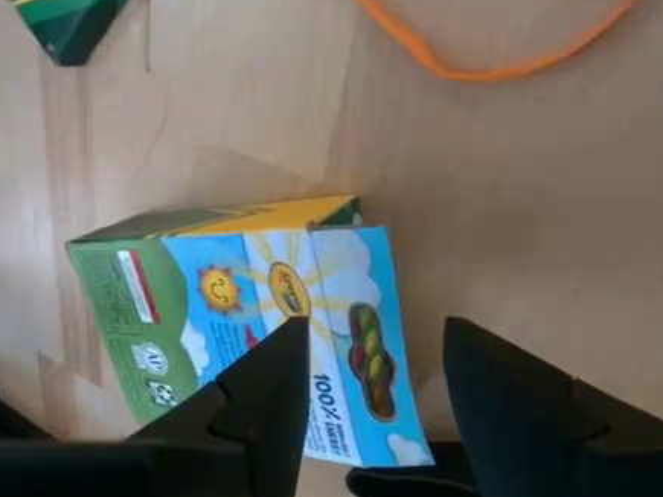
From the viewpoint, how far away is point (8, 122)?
0.20 metres

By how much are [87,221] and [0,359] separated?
0.454 feet

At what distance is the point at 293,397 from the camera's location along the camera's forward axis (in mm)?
82

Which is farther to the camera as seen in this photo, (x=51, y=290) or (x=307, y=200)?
(x=51, y=290)

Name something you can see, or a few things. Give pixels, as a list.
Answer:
- green crayon box (256, 333)

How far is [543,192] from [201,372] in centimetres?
10.8

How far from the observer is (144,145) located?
16.7 cm

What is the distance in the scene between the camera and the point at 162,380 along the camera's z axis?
0.16 meters

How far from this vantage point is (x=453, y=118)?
0.387ft

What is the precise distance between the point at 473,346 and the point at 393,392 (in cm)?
4.1

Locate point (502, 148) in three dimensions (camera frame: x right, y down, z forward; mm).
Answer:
(40, -23, 115)

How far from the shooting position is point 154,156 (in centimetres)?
16.6

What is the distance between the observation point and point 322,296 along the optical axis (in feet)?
0.40

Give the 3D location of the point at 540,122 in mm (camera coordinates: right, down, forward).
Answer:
(47, -28, 110)

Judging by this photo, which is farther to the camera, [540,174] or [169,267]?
[169,267]

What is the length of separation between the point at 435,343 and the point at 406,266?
0.081 feet

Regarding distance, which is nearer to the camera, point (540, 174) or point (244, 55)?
point (540, 174)

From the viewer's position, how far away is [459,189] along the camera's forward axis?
4.86 inches
